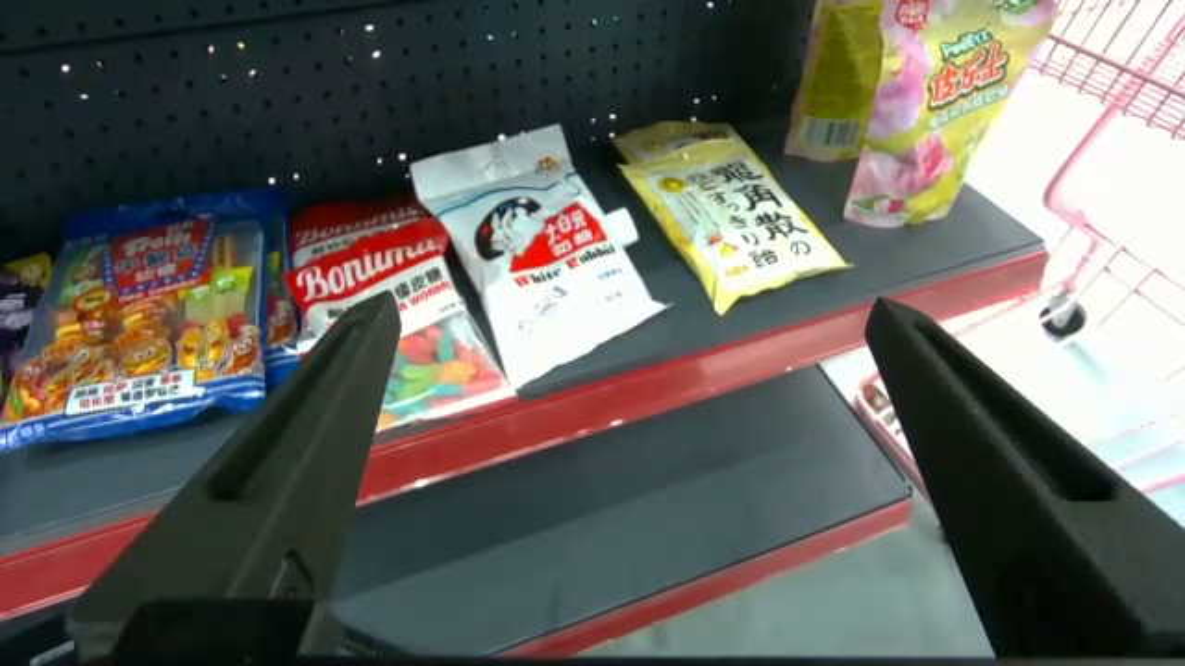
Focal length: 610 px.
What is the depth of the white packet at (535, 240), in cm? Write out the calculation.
True size ≈ 12.1 cm
Edge pixels: (469, 274), (598, 209)
Size in pixels = √((598 − 469)² + (274 − 209)²) = 144 px
Depth = focal length × true size / size in pixels = 610 × 12.1 / 144 = 51.3 cm
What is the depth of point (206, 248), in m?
0.487
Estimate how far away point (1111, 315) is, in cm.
107.2
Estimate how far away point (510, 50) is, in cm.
54.9
